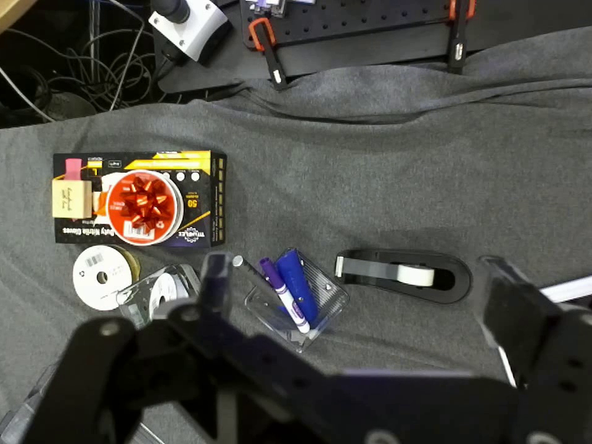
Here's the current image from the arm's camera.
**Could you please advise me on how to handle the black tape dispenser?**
Please grip it by its solid black body and keep clear of the cutting edge.

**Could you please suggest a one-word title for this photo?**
Workspace

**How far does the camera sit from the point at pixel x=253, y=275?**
Approximately 54.0 centimeters.

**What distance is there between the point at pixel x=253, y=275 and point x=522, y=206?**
Approximately 35.7 centimeters.

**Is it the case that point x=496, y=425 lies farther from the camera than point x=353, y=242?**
No.

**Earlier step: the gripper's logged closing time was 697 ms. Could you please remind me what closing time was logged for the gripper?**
The logged closing time was 697 ms.

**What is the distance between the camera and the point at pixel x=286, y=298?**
Approximately 58.5 centimeters.

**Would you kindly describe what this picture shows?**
A robot gripper is seen above a grey cloth holding a box of nitrile gloves with a red bow on top, a clear container of pens, a tape dispenser and a few other small items.

